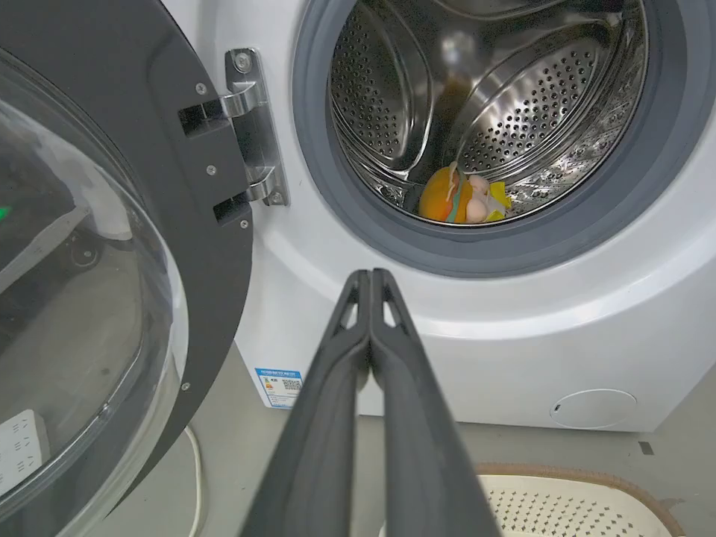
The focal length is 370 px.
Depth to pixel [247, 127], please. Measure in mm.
323mm

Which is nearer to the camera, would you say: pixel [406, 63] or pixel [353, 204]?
pixel [353, 204]

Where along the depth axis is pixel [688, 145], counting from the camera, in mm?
276mm

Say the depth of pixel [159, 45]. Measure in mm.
224mm

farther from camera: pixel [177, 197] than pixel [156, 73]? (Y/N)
Y

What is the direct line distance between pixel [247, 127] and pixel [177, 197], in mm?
96mm

